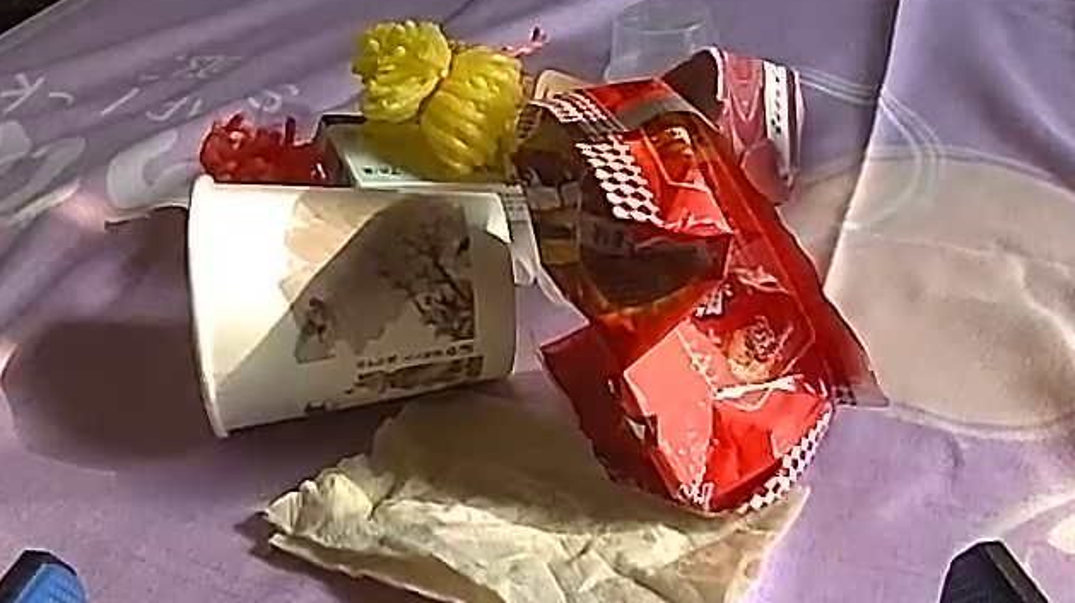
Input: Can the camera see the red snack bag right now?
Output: yes
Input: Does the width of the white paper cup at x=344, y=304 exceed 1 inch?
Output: yes
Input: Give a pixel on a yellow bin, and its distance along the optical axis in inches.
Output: I can't see the yellow bin here.
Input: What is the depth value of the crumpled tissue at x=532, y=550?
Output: 9.3 inches
